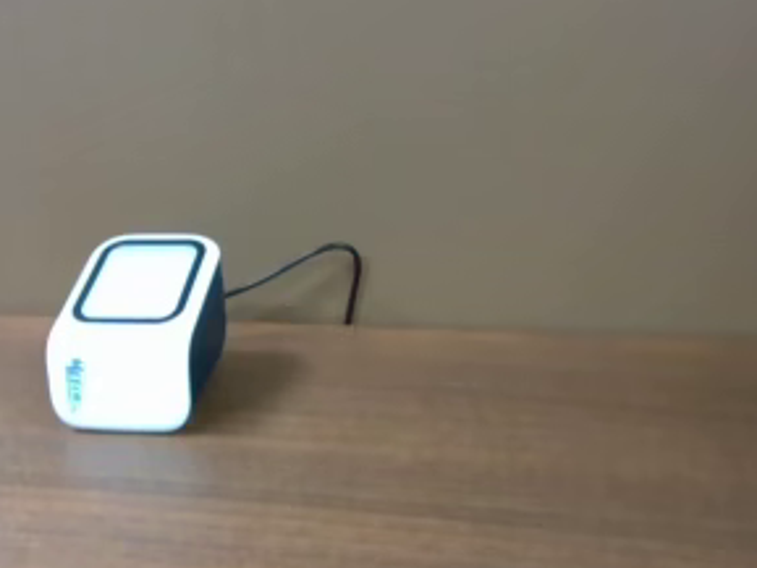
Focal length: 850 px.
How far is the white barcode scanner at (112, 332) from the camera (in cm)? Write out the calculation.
True span ≈ 10.3 cm
Edges: (51, 332), (223, 332)
Span in pixels = 223 - 51 = 172 px
Distance = focal length × true span / span in pixels = 850 × 10.3 / 172 = 50.9 cm
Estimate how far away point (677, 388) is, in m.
0.54
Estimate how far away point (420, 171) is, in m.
0.59
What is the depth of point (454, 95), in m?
0.56
